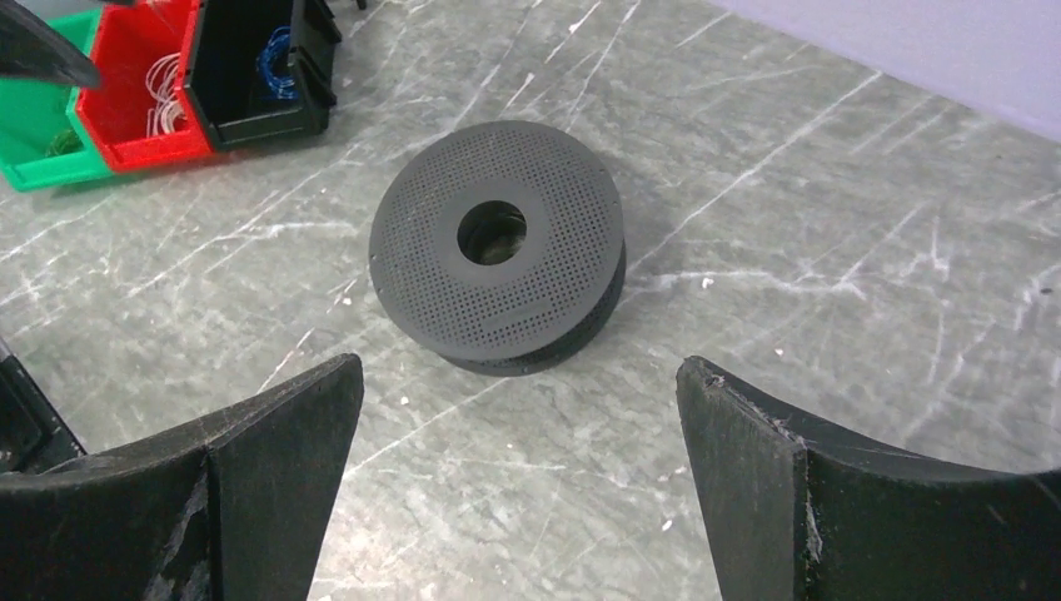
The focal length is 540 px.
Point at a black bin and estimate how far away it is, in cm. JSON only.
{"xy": [244, 118], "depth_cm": 59.2}
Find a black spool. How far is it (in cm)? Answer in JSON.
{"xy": [496, 203], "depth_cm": 42.8}
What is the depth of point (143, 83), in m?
0.61
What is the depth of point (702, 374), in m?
0.12
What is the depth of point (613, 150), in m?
0.50
